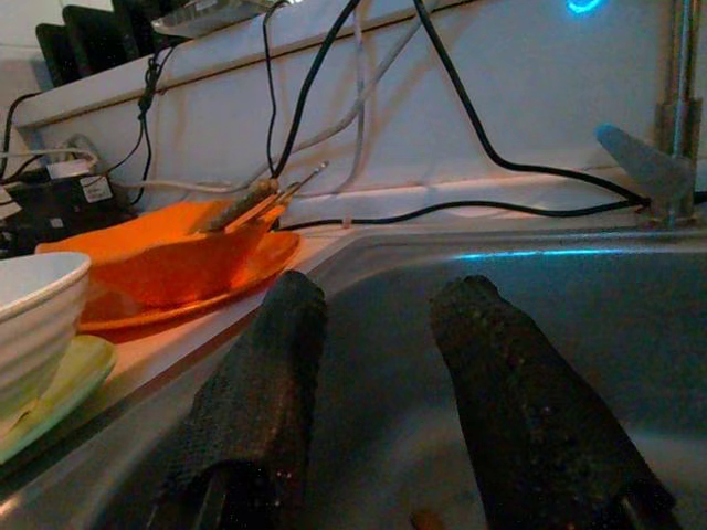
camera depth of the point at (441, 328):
9.5 cm
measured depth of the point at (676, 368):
32.0 cm
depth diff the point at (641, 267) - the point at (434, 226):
-12.2 cm
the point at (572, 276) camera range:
33.2 cm
